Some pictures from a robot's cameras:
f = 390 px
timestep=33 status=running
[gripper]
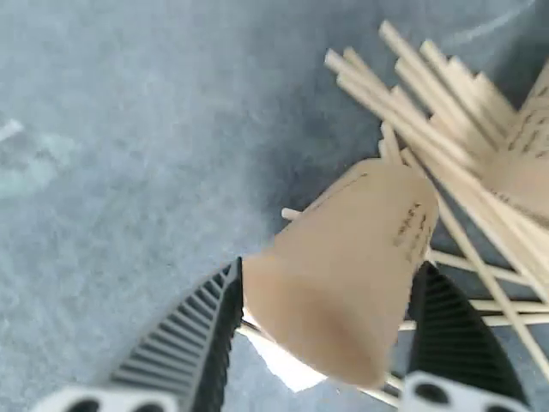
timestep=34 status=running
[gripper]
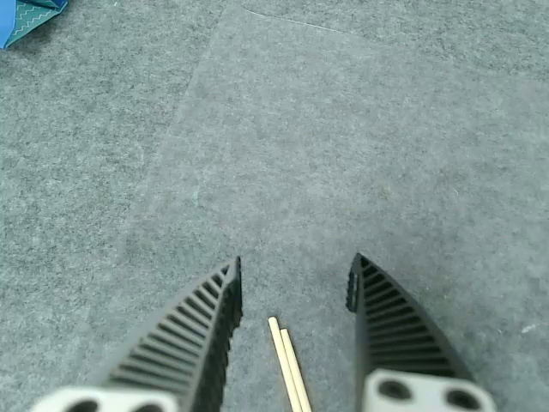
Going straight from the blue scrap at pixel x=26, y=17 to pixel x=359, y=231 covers 12.8 in.
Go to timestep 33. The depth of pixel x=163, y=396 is 3.0 in.
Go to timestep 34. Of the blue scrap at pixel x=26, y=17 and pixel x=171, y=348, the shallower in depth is pixel x=171, y=348.
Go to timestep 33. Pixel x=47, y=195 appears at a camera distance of 9.9 in.
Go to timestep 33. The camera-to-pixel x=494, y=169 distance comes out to 7.2 in.
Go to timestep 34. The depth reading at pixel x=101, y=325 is 10.4 in.
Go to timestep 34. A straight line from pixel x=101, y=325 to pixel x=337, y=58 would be 11.2 in long.
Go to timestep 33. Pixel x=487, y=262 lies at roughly 9.0 in from the camera.
